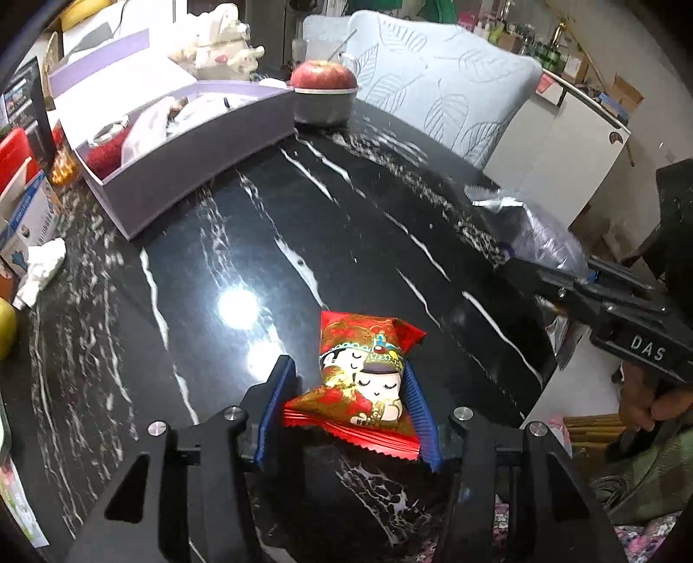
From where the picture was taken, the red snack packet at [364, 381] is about 8.9 cm away.
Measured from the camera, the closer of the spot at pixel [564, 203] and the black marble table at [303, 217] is the black marble table at [303, 217].
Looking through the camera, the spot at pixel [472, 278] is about 17.7 cm away.
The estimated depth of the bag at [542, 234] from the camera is 11.7 cm.
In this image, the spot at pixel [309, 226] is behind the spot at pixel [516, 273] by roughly 5.7 cm.
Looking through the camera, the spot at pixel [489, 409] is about 12.6 cm away.
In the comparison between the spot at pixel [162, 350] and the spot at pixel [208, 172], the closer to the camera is the spot at pixel [162, 350].
